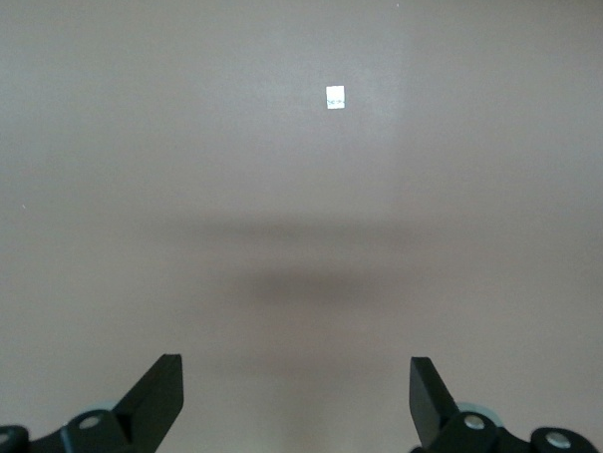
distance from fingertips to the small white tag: 17.0 in
